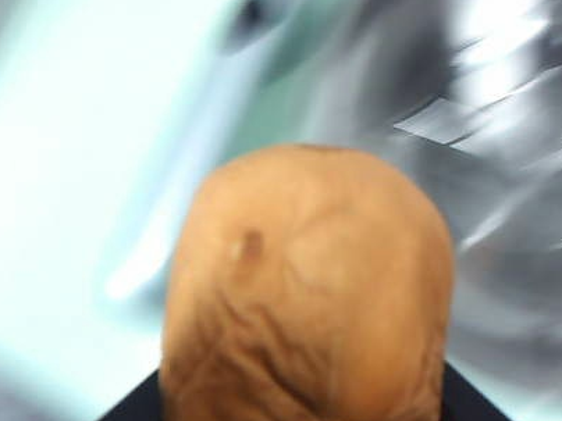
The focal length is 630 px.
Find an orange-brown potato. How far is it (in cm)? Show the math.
Location: (312, 288)
Endpoints: (163, 339), (441, 366)
Span in the image = √((441 − 163)² + (366 − 339)²) = 279 px
Actual span ≈ 4.0 cm
Distance from the camera = focal length × actual span ÷ span in the image = 630 × 4.0 ÷ 279 = 9.0 cm
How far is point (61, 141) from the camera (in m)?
0.278
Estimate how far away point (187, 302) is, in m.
0.090
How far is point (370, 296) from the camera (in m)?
0.084
